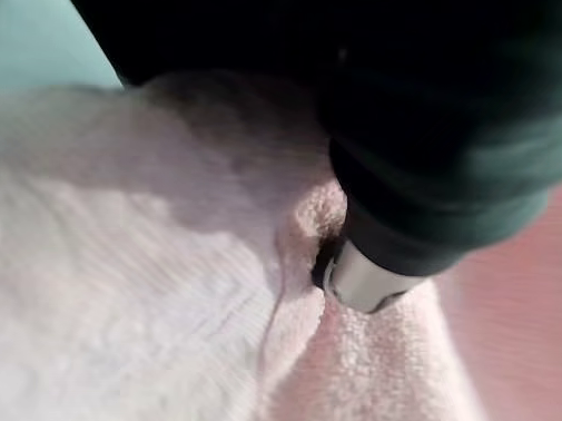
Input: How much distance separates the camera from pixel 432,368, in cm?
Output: 11.7 cm
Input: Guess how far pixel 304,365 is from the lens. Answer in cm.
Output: 12.5 cm
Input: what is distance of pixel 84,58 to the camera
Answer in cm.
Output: 16.2 cm
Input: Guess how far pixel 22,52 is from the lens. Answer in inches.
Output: 6.3 in
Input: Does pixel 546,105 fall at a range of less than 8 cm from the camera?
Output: yes
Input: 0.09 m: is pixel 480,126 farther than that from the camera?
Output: no
